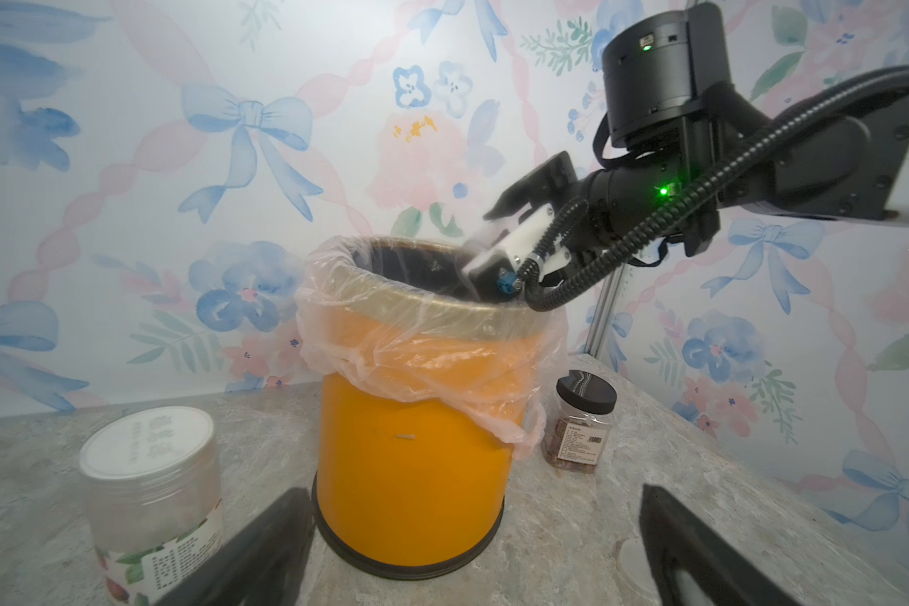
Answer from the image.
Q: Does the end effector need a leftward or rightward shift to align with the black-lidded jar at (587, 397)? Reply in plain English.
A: Right.
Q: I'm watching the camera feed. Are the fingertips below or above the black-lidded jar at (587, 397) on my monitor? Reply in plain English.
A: In the photo, the fingertips are below the black-lidded jar at (587, 397).
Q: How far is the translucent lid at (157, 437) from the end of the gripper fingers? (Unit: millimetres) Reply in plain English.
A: Approximately 240 mm.
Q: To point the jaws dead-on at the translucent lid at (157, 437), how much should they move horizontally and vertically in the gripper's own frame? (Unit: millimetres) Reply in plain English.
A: Aligning the claw with the translucent lid at (157, 437) in the gripper frame takes 204 mm to the left and 79 mm down.
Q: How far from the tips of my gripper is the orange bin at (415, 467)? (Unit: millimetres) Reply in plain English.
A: Roughly 218 mm.
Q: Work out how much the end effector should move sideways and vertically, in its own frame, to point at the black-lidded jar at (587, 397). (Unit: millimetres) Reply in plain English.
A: Go 152 mm to the right and 230 mm down.
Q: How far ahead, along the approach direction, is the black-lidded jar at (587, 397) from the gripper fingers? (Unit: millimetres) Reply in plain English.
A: Roughly 305 mm.
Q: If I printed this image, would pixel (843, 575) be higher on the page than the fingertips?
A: No.
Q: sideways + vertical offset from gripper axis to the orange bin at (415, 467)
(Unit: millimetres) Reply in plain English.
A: The in-plane displacement from the gripper axis to the orange bin at (415, 467) amounts to 54 mm to the left and 158 mm down.
